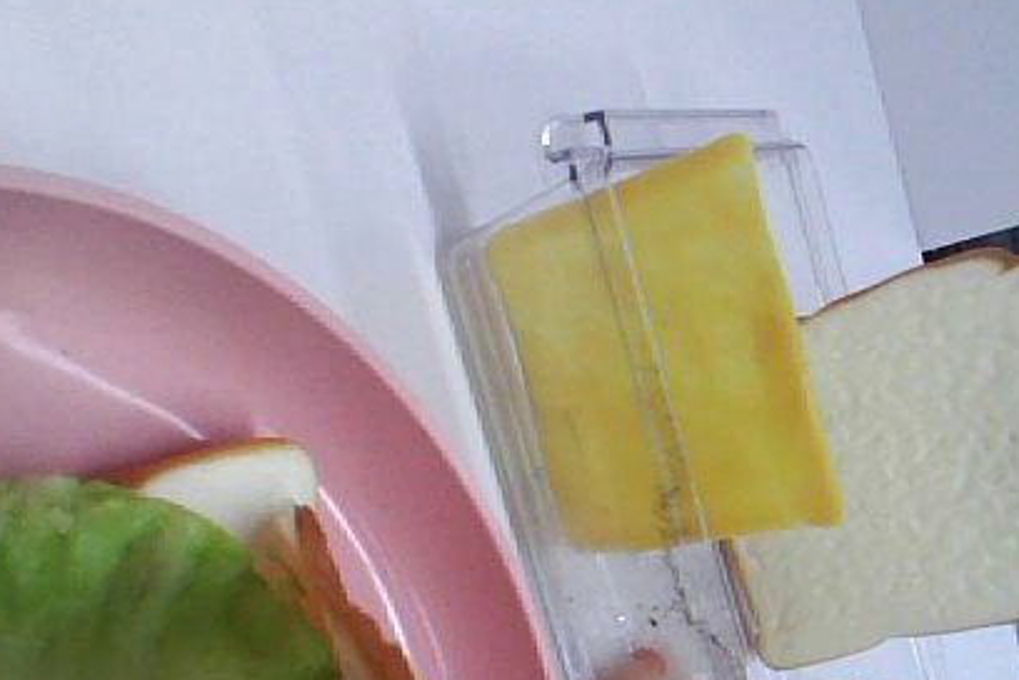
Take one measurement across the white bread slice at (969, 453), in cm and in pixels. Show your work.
Actual span ~ 10.2 cm
Edges: (928, 265), (1007, 622)
Apparent span = sqrt((1007 - 928)**2 + (622 - 265)**2) = 366 px
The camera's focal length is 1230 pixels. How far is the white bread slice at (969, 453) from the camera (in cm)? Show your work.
Distance = focal length * actual span / apparent span = 1230 * 10.2 / 366 = 34.3 cm
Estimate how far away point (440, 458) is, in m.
0.228
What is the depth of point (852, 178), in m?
0.552
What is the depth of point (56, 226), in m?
0.178
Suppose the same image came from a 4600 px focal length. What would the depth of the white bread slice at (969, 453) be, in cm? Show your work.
Distance = focal length * actual span / apparent span = 4600 * 10.2 / 366 = 128.2 cm
